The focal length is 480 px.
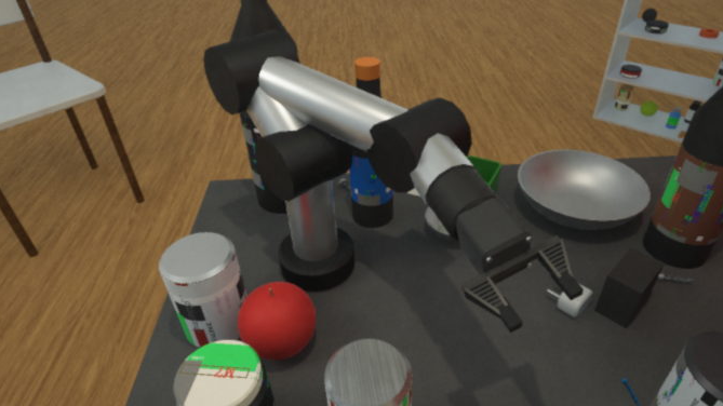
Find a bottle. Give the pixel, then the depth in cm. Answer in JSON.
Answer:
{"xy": [720, 151], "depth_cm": 50.2}

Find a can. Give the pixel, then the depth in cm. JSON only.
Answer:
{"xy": [204, 286], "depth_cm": 47.5}

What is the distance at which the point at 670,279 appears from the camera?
0.576 metres

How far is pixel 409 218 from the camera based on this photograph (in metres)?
0.700

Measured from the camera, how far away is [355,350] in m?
0.378

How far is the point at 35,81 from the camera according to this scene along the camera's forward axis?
165.8 centimetres

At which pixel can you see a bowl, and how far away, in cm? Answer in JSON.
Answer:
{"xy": [583, 189], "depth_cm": 72.9}

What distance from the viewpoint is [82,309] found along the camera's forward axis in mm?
1449

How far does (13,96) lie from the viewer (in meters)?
1.563

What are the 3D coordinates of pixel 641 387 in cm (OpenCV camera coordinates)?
(27.8, 18.3, 47.1)

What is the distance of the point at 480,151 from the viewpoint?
2.064 metres

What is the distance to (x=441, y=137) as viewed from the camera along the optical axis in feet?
1.468

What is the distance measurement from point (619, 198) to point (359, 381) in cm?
52.3

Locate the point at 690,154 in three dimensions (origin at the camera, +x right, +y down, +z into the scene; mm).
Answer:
(370, -54, 531)

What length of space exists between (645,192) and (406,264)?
0.344 metres
